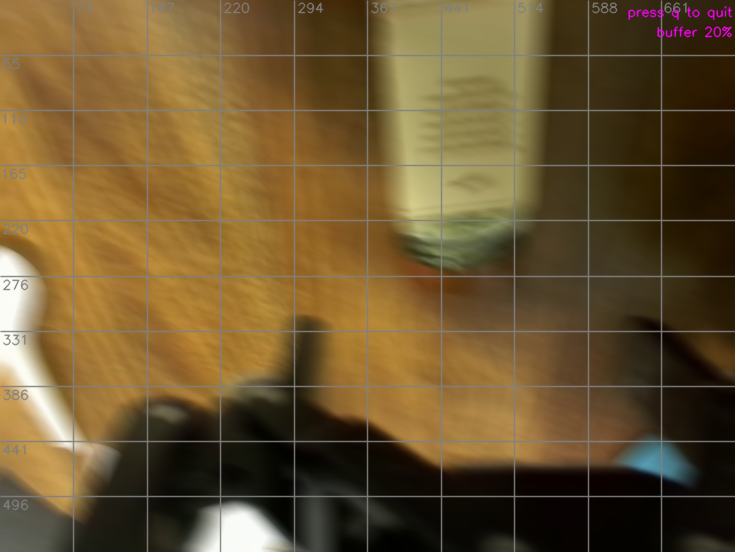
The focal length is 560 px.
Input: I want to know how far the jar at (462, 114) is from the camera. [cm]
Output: 15.9
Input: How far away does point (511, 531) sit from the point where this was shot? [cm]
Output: 7.1
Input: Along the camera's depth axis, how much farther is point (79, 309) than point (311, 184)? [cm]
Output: 3.4
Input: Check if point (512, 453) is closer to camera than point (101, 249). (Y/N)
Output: N
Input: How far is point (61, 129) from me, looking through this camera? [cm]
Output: 20.3
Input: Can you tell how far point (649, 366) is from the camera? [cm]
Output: 14.6
